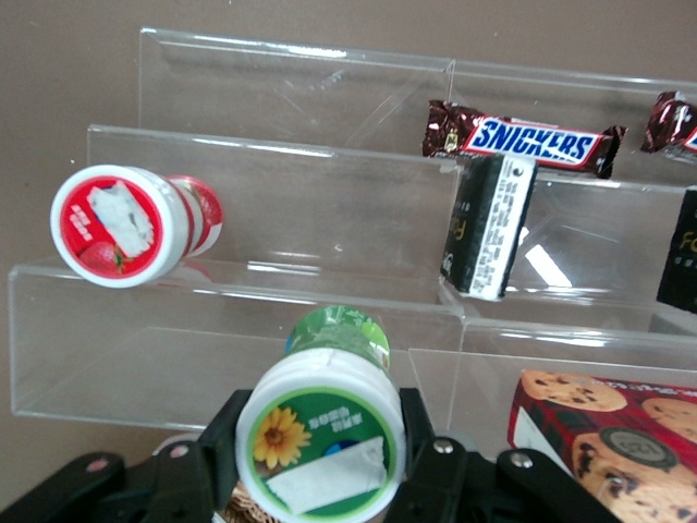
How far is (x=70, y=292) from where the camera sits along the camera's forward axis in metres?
0.211

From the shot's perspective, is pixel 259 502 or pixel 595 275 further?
pixel 595 275

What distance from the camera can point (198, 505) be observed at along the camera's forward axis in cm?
8.0

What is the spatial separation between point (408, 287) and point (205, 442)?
7.27 inches

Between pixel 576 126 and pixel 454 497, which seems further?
pixel 576 126

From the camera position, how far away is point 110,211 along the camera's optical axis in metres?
0.182

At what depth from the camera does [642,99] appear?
340 mm

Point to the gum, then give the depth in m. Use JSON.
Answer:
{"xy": [325, 442], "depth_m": 0.128}

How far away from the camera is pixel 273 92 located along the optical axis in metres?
0.338

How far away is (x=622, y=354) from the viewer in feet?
0.720

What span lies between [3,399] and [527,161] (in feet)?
1.556

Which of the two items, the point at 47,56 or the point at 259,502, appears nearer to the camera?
the point at 259,502

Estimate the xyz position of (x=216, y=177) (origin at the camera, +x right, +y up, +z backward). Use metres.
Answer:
(-0.086, 0.054, -0.263)

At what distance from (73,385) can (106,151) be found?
0.454ft

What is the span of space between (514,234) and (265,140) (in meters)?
0.219

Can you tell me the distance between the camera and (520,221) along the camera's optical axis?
0.705 feet

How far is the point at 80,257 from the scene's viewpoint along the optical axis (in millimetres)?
185

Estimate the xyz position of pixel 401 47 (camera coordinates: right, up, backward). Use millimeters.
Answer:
(38, 172, -334)
